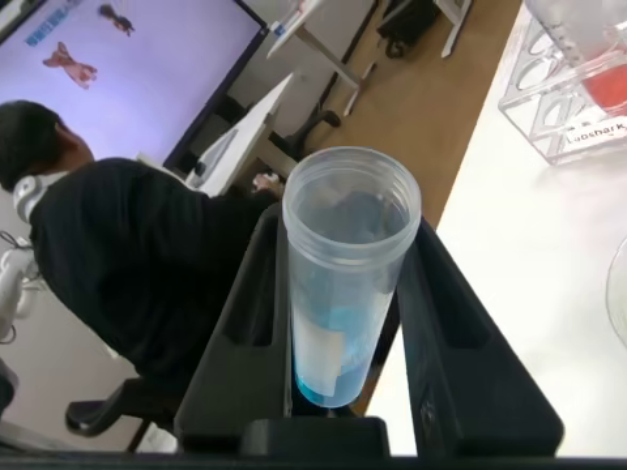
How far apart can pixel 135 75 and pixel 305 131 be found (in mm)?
1240

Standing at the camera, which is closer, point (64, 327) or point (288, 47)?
point (64, 327)

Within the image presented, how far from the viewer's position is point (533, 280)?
0.289 metres

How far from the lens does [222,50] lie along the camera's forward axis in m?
2.996

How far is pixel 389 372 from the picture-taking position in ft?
1.126

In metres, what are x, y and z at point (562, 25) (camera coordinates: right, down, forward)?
(0.149, -0.126, 0.254)

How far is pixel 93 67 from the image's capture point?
8.271ft

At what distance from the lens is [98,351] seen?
8.772 feet

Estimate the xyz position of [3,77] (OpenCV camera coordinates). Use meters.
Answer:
(-1.752, -0.889, 2.309)

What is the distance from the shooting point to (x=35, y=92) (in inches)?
93.37

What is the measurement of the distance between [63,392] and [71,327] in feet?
1.326

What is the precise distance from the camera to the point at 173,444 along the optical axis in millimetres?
1592

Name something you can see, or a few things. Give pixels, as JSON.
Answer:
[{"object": "tube", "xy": [341, 282]}]

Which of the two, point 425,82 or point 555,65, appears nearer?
point 555,65

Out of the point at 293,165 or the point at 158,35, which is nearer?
the point at 293,165

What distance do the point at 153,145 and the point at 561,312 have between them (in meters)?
2.787

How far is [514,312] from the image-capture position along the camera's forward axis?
0.939 feet

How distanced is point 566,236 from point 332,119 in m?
2.939
